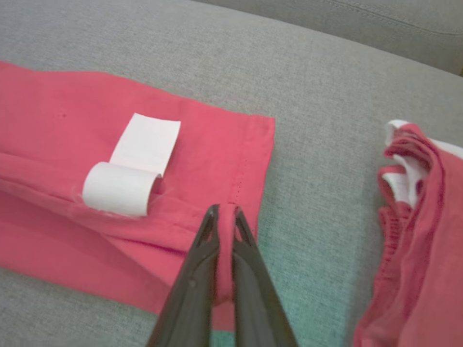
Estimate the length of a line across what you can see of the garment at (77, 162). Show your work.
Real span ≈ 13.1 cm
Endpoints: (45, 279), (102, 73)
Span in the image = √((102 − 45)² + (279 − 73)²) = 214 px
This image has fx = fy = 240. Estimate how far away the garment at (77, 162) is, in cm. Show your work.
Distance = focal length × real span ÷ span in the image = 240 × 13.1 ÷ 214 = 14.7 cm
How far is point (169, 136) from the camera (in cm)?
12.6
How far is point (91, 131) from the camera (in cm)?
13.8
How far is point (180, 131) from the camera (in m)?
0.142
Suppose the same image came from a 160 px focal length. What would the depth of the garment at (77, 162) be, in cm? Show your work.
Distance = focal length × real span ÷ span in the image = 160 × 13.1 ÷ 214 = 9.8 cm
